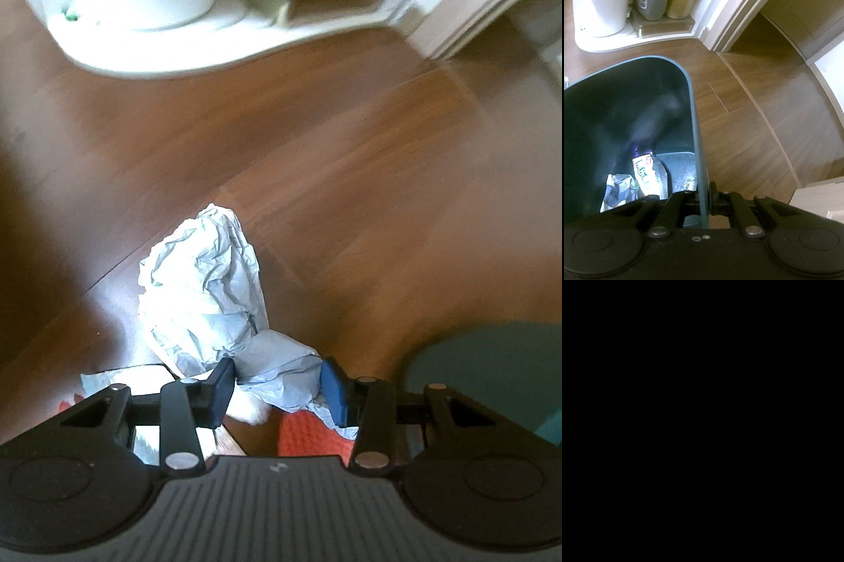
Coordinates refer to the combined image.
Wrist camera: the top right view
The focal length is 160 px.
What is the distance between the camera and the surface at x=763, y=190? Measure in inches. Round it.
roughly 23 in
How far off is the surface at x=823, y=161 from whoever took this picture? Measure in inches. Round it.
roughly 34 in
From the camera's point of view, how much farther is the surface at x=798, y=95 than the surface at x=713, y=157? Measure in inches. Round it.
roughly 17 in
